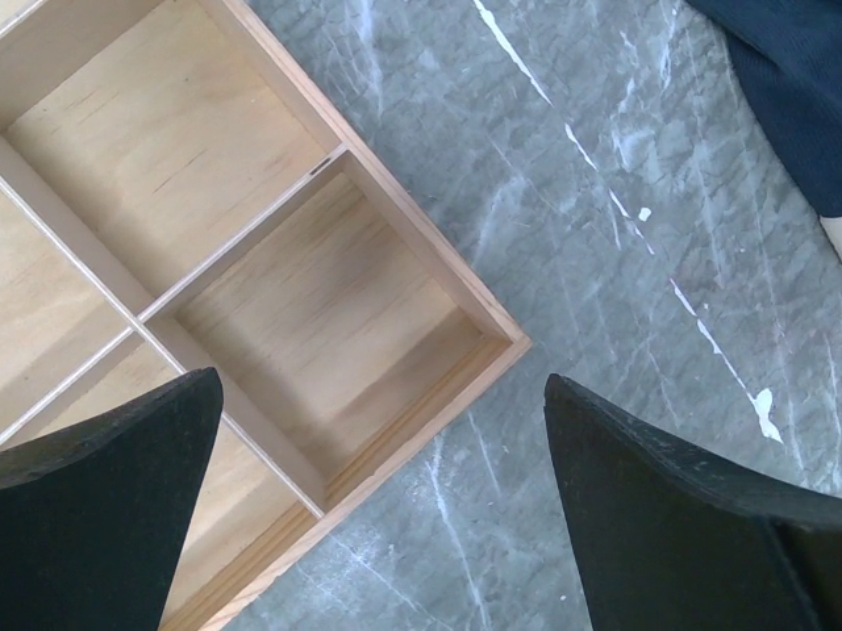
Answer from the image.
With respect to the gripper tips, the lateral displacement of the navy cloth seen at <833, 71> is 8.5 in to the right.
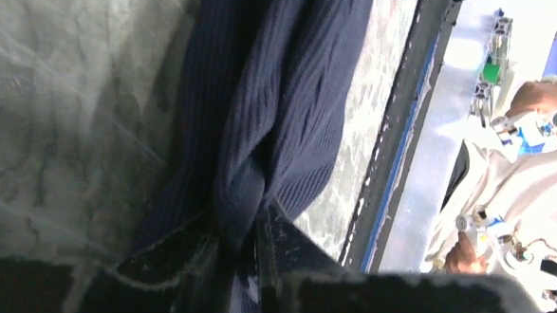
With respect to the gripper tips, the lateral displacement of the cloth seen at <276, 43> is 0.4 in to the right.
